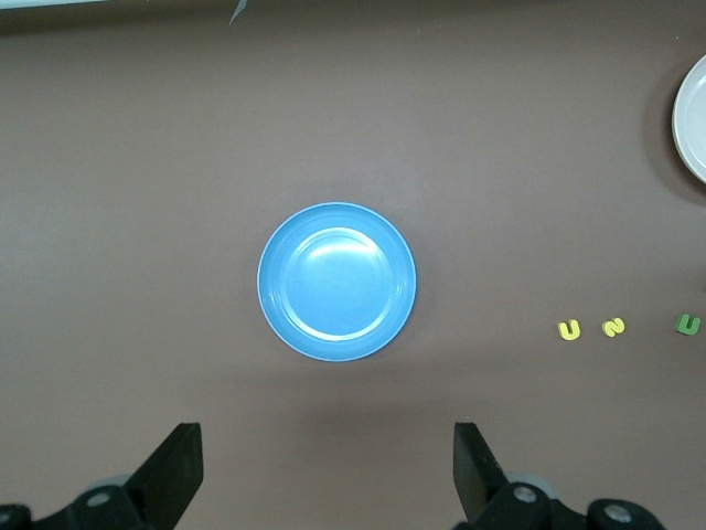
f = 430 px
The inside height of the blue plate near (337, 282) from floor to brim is 13 mm.
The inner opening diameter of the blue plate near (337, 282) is 185 mm.
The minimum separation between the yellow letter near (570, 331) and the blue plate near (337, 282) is 190 mm.
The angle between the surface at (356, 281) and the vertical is 89 degrees.
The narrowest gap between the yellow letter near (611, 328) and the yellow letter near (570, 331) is 30 mm.
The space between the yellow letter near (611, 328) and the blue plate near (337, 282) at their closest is 244 mm.
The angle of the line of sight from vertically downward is 3 degrees.
